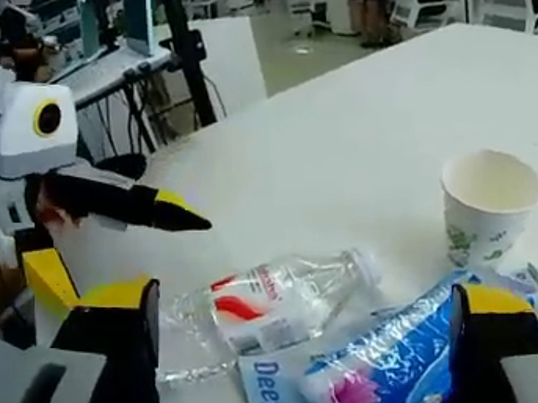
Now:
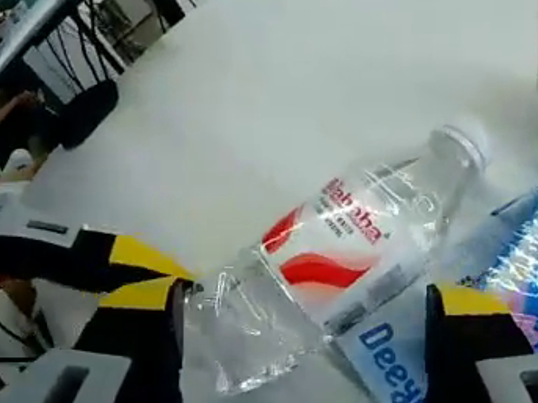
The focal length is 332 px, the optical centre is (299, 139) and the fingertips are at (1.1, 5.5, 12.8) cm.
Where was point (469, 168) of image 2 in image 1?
[357, 279]
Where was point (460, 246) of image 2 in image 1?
[343, 329]
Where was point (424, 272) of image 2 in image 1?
[311, 339]
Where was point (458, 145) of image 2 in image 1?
[354, 263]
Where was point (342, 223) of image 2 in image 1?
[257, 285]
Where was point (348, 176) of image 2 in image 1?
[272, 264]
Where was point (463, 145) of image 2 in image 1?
[357, 264]
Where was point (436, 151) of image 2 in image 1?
[342, 263]
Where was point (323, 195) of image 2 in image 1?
[255, 270]
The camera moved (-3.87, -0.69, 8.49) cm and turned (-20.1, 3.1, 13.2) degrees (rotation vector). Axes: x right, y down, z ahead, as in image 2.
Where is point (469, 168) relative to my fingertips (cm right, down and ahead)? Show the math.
Match in image 1: (357, 279)
Lens distortion: too large to triangulate
Estimated depth ≈ 13.9 cm
Right of the camera ≈ 7.9 cm
Down from the camera ≈ 1.3 cm
Offset = (right, down, depth) - fingertips = (7.9, 1.3, 13.9) - (1.1, 5.5, 12.8) = (6.8, -4.2, 1.1) cm
Between the fingers? no
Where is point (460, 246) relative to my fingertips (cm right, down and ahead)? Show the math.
Match in image 1: (343, 329)
Lens distortion: large, but it has little effect on this depth
Corrected for the turn = (343, 329) rotated by (20.1, -3.1, -13.2) degrees = (345, 185)
Shift in x = 345 - 460 = -115 px
Pixels from centre = 345 - 299 = 46 px
Depth = (focal length × move right - pixels from centre × move ahead) / shift = (332 × (-3.87) - 46 × 8.49) / (-115) = (-1284.84 - 390.54) / (-115) = -1675.38 / (-115) = 14.6 cm
Right of the camera ≈ 8.1 cm
Down from the camera ≈ 5.3 cm
Offset = (right, down, depth) - fingertips = (8.1, 5.3, 14.6) - (1.1, 5.5, 12.8) = (7.0, -0.2, 1.8) cm
Between the fingers? no
